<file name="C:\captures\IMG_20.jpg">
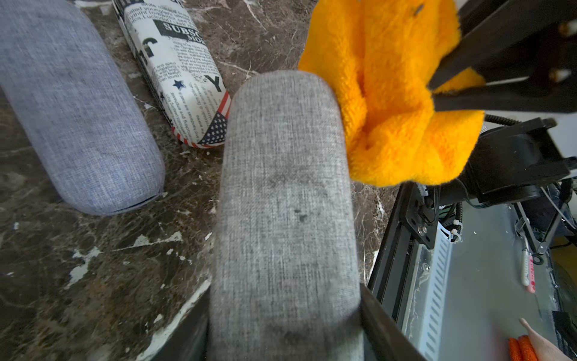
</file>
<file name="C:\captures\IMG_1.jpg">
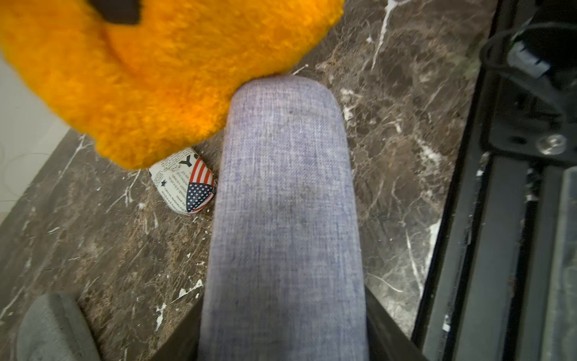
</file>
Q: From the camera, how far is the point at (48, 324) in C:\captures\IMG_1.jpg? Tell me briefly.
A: Roughly 9.0 inches.
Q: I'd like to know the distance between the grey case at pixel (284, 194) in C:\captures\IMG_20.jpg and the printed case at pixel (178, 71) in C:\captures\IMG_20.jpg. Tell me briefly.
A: Close to 5.9 inches.
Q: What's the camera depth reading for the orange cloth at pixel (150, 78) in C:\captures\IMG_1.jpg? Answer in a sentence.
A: I'd estimate 3.3 inches.
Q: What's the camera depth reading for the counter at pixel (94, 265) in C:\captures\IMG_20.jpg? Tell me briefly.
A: 5.3 inches or so.
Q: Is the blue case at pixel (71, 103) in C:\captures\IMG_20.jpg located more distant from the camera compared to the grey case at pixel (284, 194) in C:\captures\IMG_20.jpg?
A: yep
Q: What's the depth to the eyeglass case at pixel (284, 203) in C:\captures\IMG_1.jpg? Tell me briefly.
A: Approximately 3.0 inches.
